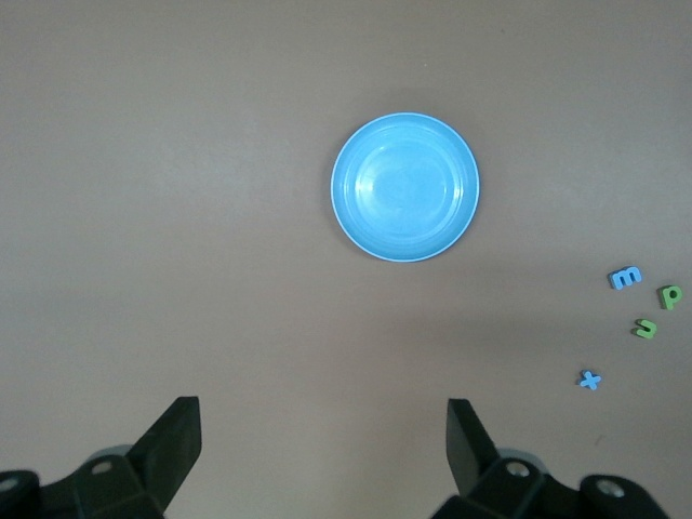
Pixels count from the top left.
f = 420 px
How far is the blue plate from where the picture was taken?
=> 582 mm
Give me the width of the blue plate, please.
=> 198 mm
